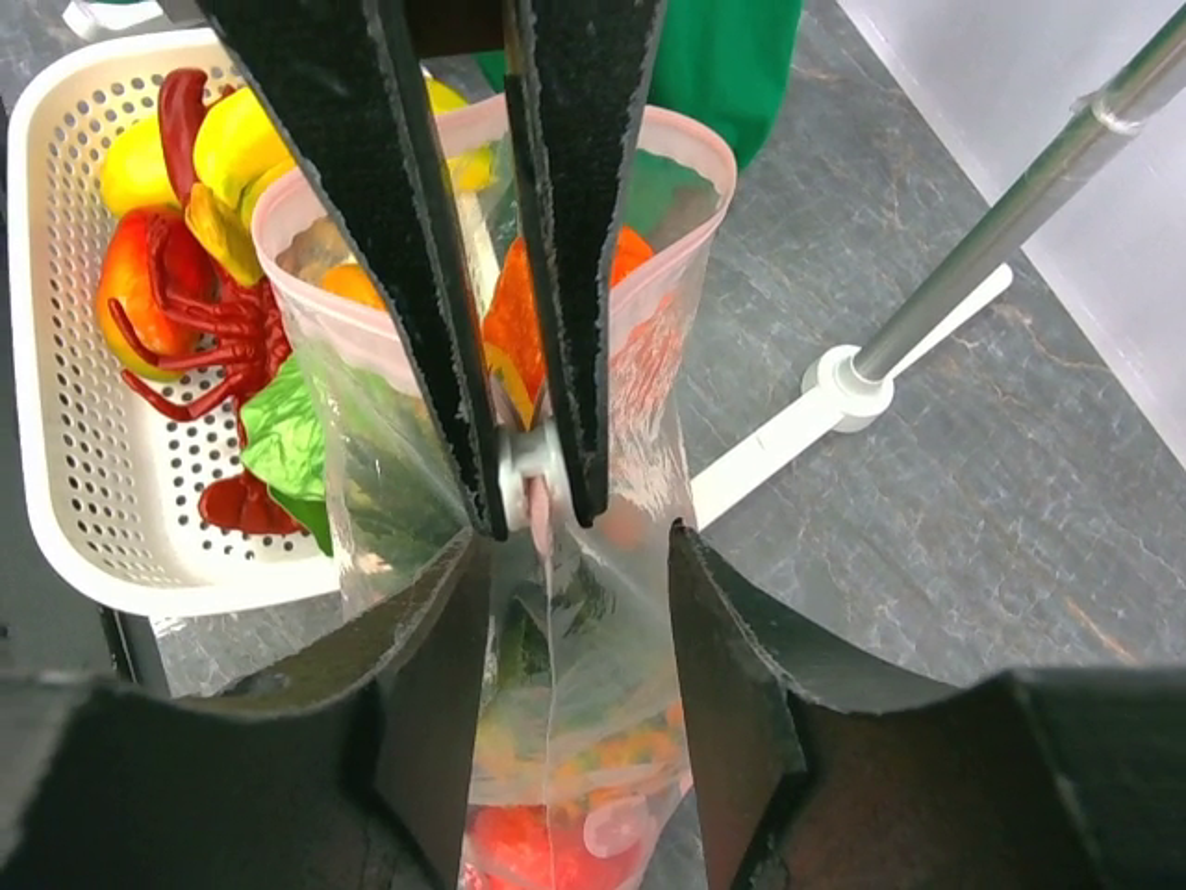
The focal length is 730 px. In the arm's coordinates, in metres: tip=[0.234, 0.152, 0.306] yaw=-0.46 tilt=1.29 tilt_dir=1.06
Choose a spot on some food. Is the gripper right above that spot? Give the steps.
Food: pixel (154, 264)
Spot straight below the gripper: (580, 548)
Error right in the image ≈ -0.204 m
Error up in the image ≈ 0.217 m
Image right, in the arm's axes = (cos(yaw), sin(yaw)) = (cos(-0.46), sin(-0.46)) = (0.896, -0.444)
Image up, in the arm's axes = (-sin(yaw), cos(yaw)) = (0.444, 0.896)
Move = error right × image right + error up × image up = -0.204 × (0.896, -0.444) + 0.217 × (0.444, 0.896) = (-0.086, 0.285) m
Target = tip + move = (0.234, 0.152) + (-0.086, 0.285) = (0.148, 0.437) m
Length of the move = √((-0.086)² + 0.285²) = 0.298 m
Lined up (within 0.02 m)? 0.298 ≥ 0.02, so no
